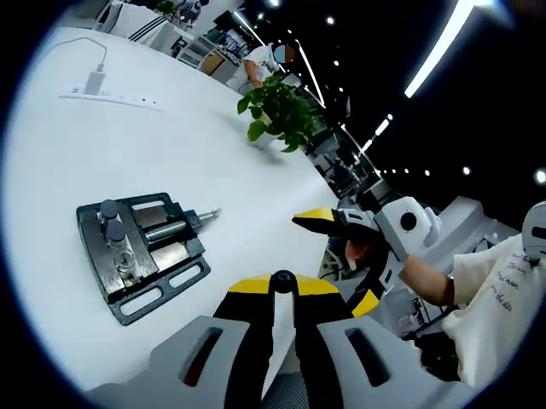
Of pixel <228, 67> and the vise at pixel <161, 287>, nearest the camera position is the vise at pixel <161, 287>.
Pixel <286, 202> and pixel <406, 204> differ in depth, and the closer of them is pixel <406, 204>.
The estimated depth of pixel <206, 236> from the camera is 0.265 m.
